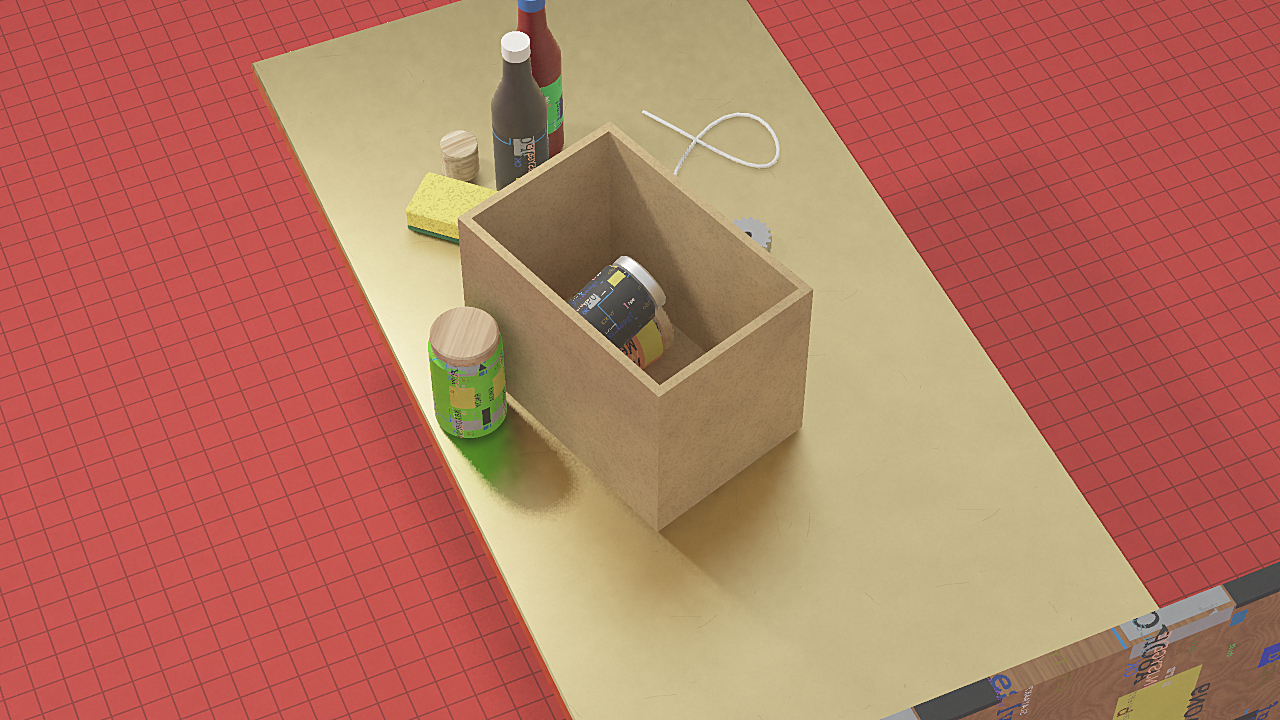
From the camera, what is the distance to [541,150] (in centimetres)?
274.7

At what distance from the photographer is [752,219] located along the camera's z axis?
277.0 cm

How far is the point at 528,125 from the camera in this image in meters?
2.70

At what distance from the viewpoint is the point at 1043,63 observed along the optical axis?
3889mm

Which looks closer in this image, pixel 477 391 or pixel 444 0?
pixel 477 391

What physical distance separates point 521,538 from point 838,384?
1.249ft

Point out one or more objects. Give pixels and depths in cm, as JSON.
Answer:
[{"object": "jar", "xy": [467, 372], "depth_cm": 252.0}, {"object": "bottle", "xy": [518, 114], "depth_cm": 269.3}]

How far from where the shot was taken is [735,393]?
2469 mm

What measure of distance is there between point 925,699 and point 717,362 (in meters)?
0.38

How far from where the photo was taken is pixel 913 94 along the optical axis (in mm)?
3848

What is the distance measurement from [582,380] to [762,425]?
199 mm

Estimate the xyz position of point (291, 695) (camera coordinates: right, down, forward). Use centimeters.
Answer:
(-43.8, 42.2, 318.7)

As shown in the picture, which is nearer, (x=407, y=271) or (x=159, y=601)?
(x=407, y=271)

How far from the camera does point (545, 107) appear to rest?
2.71 metres

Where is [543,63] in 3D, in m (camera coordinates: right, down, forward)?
(-0.105, -0.321, 2.743)

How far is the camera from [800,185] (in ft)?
9.29

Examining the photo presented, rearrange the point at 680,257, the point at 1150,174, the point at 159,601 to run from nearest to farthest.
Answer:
the point at 680,257 → the point at 159,601 → the point at 1150,174

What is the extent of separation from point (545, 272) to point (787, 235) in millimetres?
293
